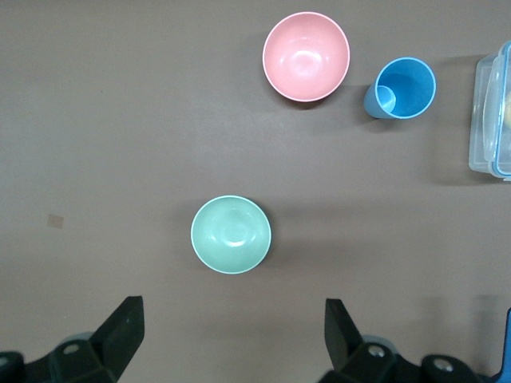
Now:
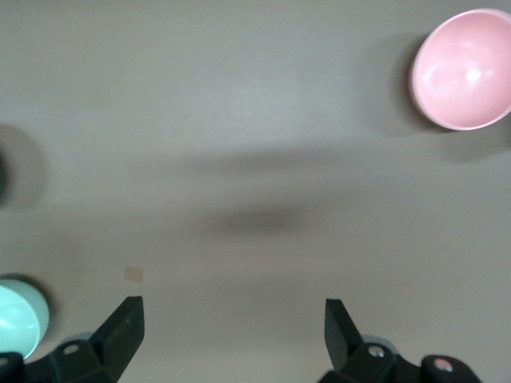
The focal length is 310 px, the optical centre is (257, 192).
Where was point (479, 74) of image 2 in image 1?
[319, 60]
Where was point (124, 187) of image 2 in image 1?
[50, 147]
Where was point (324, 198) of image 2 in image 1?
[207, 159]
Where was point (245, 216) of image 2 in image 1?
[145, 173]
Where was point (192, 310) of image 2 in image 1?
[101, 254]
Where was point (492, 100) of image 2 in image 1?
[326, 80]
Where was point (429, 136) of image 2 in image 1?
[289, 110]
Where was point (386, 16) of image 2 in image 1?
[250, 17]
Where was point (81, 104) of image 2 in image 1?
[19, 80]
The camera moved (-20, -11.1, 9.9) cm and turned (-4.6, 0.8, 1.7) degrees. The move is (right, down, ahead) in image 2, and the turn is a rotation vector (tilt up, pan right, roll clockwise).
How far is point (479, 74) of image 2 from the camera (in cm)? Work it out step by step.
Match in image 1: (319, 60)
Lens distortion: small
With the camera's turn undone = (319, 60) rotated by (4.6, -0.8, -1.7) degrees = (312, 28)
Shift in x = 312 − 479 = -167 px
Pixels from centre = 312 − 257 = 55 px
Depth = (focal length × move right − pixels from centre × move ahead) ÷ shift = (310 × (-20) − 55 × 9.9) ÷ (-167) = (-6200 − 544.5) ÷ (-167) = -6744.5 ÷ (-167) = 40.4 cm
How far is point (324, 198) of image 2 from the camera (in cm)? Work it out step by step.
Match in image 1: (207, 159)
Lens distortion: small
With the camera's turn undone = (207, 159) rotated by (4.6, -0.8, -1.7) degrees = (201, 135)
Shift in x = 201 − 324 = -123 px
Pixels from centre = 201 − 257 = -56 px
Depth = (focal length × move right − pixels from centre × move ahead) ÷ shift = (310 × (-20) − (-56) × 9.9) ÷ (-123) = (-6200 − (-554.4)) ÷ (-123) = -5645.6 ÷ (-123) = 45.9 cm
